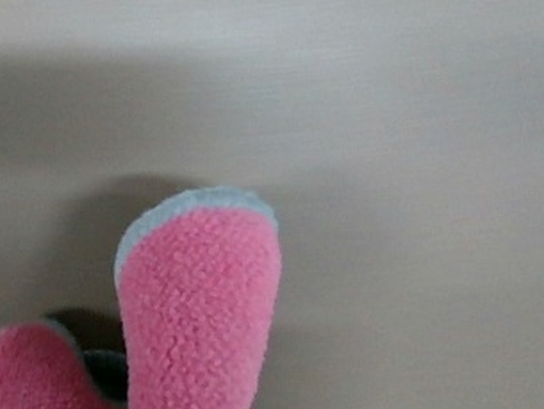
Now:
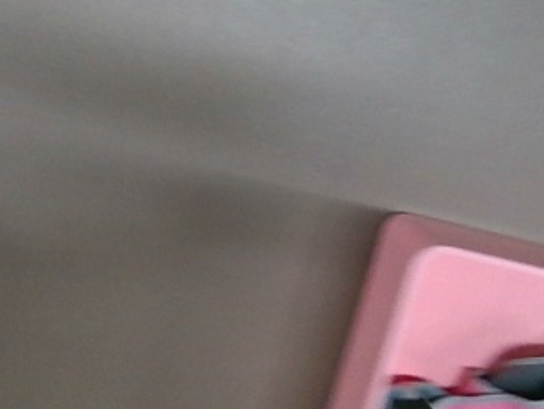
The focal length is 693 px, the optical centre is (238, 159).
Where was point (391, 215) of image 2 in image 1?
out of view
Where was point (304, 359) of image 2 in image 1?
out of view
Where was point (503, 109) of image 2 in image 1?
out of view
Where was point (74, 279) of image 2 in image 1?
out of view
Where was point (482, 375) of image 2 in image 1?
out of view
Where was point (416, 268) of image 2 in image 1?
out of view
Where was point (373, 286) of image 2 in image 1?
out of view
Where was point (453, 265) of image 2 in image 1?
out of view
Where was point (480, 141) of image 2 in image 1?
out of view
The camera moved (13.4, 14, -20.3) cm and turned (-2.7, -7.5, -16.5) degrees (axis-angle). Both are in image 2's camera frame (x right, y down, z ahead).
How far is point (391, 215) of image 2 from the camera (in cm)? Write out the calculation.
Same point in image 1: out of view, so can't triangulate
Depth ≈ 42.5 cm
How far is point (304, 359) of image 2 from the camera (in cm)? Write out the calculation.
Same point in image 1: out of view, so can't triangulate
Depth ≈ 44.1 cm
